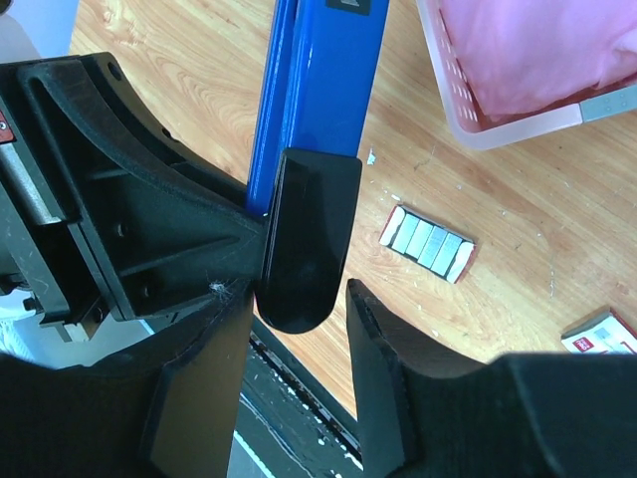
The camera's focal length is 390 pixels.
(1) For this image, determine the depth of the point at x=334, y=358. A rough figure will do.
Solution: Close to 405 mm.
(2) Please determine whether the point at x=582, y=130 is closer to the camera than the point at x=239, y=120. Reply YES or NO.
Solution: YES.
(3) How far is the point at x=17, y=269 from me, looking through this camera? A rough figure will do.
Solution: Roughly 154 mm.
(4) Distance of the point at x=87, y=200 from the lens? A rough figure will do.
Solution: The point at x=87, y=200 sits about 137 mm away.
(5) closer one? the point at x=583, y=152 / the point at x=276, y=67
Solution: Closer: the point at x=276, y=67
